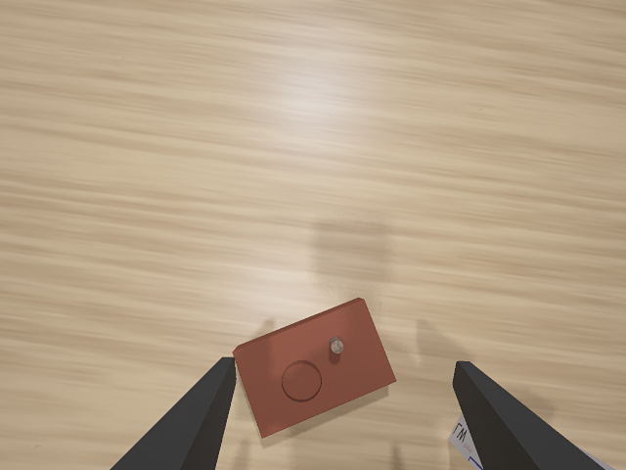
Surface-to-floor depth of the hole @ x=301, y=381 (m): 0.004m
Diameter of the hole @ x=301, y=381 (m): 0.023m
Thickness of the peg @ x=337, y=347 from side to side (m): 0.007m
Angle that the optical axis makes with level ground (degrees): 82°
